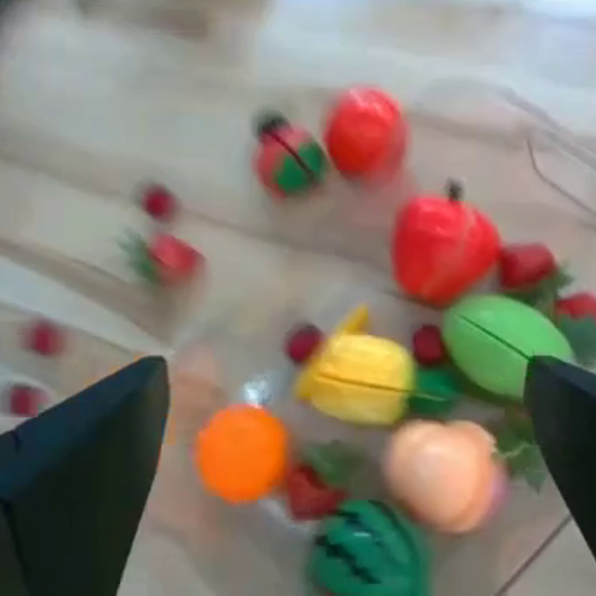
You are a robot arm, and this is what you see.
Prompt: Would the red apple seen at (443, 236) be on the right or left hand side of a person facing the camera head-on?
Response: left

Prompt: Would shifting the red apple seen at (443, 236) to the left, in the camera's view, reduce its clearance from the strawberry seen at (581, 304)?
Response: no

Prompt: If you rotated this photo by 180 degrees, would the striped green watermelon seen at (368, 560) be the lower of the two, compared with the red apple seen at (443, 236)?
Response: no

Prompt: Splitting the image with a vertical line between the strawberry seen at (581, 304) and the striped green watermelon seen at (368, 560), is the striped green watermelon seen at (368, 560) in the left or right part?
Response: left

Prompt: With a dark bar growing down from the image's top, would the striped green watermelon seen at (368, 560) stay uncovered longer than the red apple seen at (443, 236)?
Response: yes

